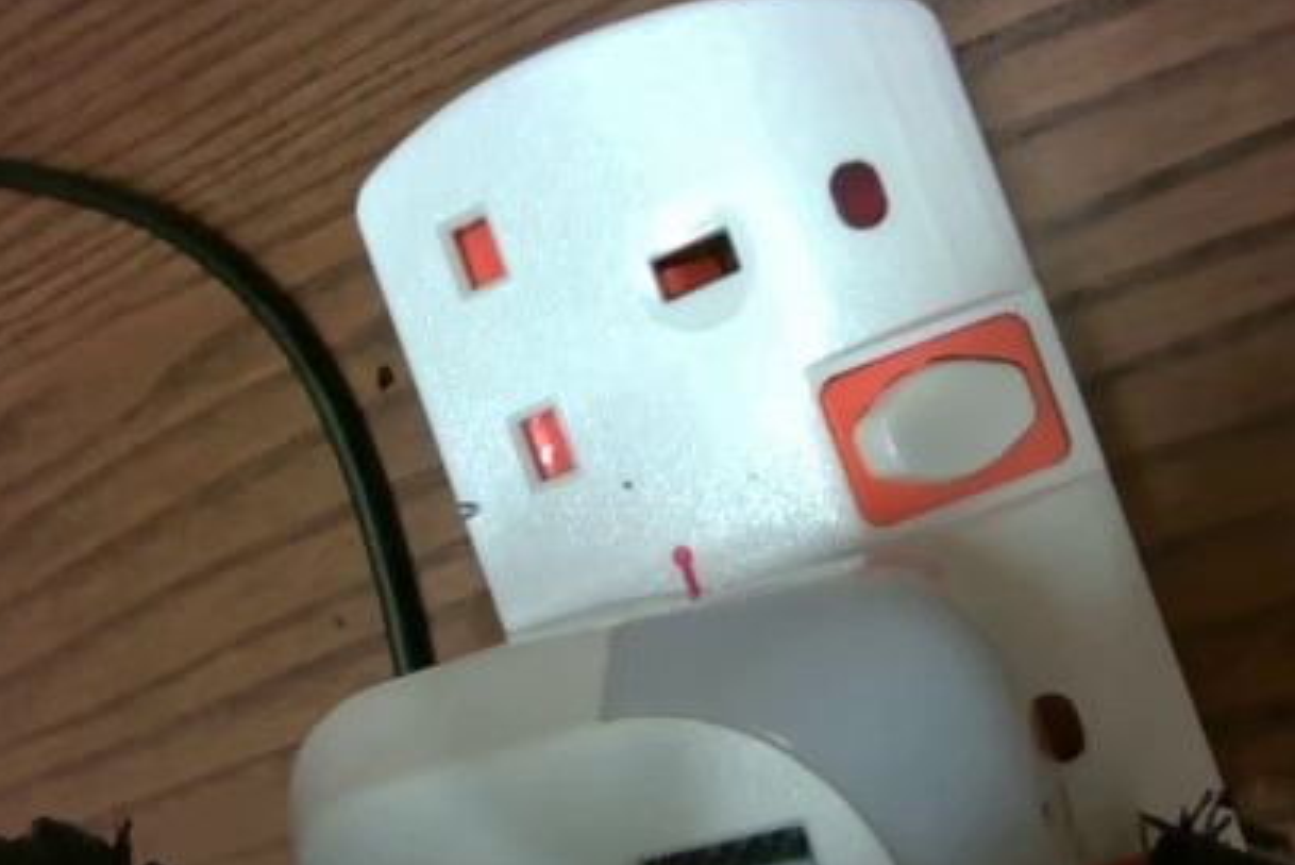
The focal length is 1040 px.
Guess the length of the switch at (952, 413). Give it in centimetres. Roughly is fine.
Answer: 2 cm
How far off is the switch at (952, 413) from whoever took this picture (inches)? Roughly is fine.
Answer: 4 in
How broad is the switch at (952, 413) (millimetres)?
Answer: 11 mm
